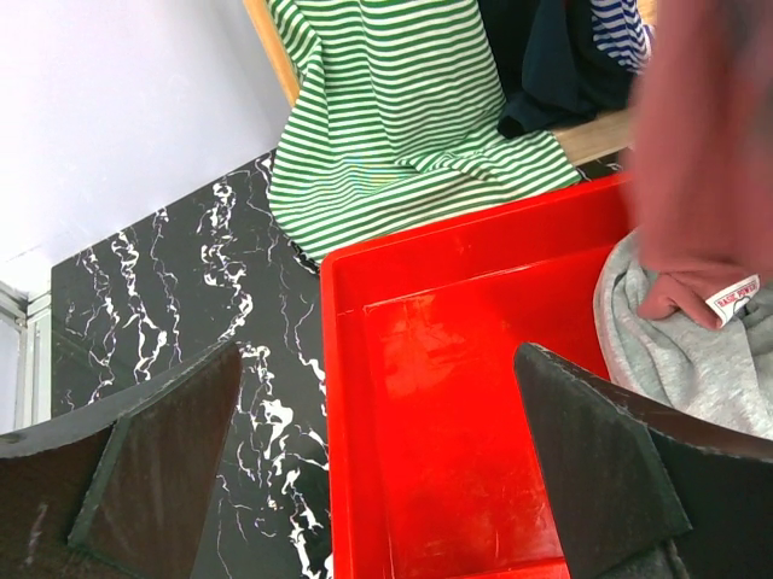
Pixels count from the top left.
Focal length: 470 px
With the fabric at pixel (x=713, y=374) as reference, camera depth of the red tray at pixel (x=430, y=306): farther.
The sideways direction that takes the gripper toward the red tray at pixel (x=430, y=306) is right.
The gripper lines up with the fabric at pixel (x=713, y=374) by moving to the right.
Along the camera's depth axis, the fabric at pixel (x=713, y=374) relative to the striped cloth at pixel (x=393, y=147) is closer.
